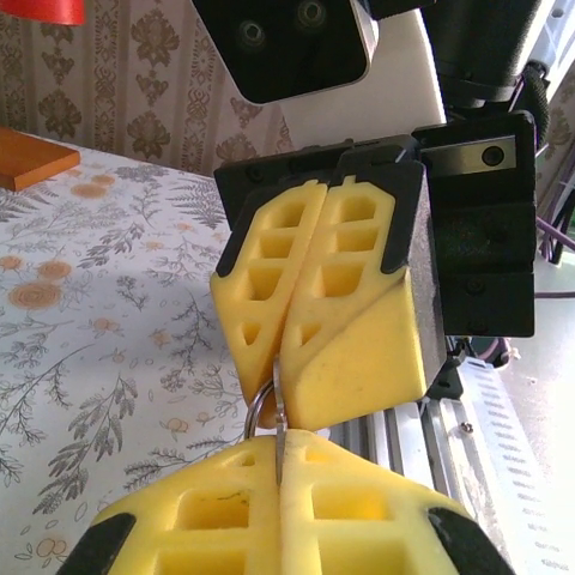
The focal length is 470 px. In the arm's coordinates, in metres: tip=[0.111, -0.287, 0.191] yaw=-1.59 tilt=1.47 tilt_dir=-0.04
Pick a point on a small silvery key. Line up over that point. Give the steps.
Small silvery key: pixel (280, 441)
Going straight down, the gripper lands: below the picture
Offset right in the picture ≈ -0.002 m
Offset up in the picture ≈ -0.003 m
Picture right, in the arm's axes = (cos(yaw), sin(yaw)) = (cos(-1.59), sin(-1.59)) = (-0.019, -1.000)
Picture up, in the arm's axes = (-sin(yaw), cos(yaw)) = (1.000, -0.019)
Move = offset right × picture right + offset up × picture up = -0.002 × (-0.019, -1.000) + (-0.003) × (1.000, -0.019) = (-0.003, 0.002) m
Target = tip + move = (0.111, -0.287) + (-0.003, 0.002) = (0.108, -0.285) m
Distance to move = √((-0.003)² + 0.002²) = 0.004 m
Already lined up (within 0.02 m)? 0.004 < 0.02, so yes
